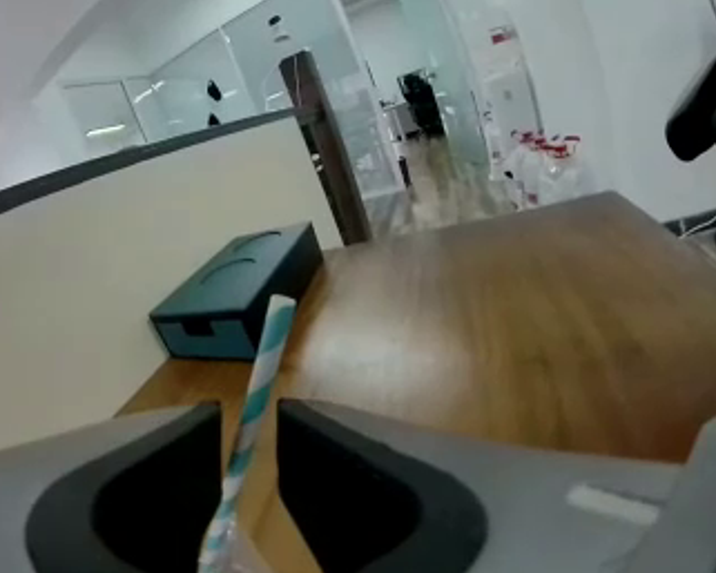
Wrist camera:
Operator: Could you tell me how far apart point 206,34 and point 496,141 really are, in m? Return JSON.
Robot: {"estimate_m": 3.12}
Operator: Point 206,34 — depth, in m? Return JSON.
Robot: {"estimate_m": 2.76}
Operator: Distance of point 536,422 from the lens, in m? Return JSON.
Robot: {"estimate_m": 0.22}
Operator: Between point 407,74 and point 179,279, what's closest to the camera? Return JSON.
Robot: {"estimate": "point 179,279"}
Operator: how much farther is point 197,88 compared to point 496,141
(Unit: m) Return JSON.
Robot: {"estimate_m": 0.50}
